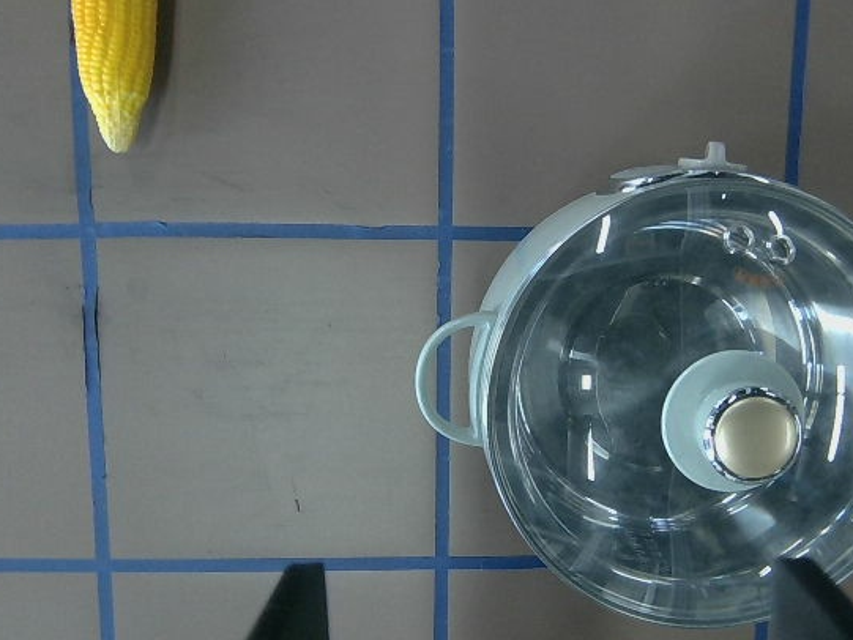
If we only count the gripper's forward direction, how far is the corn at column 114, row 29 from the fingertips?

30.0 centimeters

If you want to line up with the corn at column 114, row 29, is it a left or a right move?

Left

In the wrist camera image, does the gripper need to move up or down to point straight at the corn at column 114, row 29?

Up

